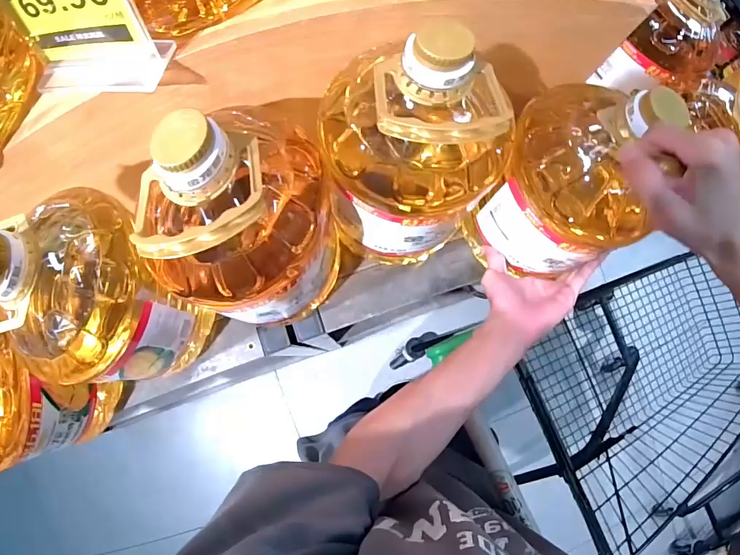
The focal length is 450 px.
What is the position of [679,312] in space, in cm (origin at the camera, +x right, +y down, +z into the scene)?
(84.3, 8.0, 101.9)

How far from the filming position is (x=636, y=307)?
1071mm

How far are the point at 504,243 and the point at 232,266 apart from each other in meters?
0.29

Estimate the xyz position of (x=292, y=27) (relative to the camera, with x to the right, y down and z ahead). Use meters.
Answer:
(-0.079, -0.214, 0.341)

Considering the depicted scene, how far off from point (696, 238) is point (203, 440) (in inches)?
61.98

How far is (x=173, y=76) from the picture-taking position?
340mm

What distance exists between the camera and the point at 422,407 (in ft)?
1.29

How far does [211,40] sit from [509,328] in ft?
1.31

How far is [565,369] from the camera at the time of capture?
3.342 ft

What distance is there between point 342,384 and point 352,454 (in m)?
1.02

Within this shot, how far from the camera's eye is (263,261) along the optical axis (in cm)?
36.1

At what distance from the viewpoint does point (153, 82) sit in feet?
1.02

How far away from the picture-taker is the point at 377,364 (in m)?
1.37

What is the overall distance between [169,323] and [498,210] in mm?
360

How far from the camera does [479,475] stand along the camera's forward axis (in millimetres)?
524

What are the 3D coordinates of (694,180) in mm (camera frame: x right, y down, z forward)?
(192, -66, 216)

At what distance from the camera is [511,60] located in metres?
0.47

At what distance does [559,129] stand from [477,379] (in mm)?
249
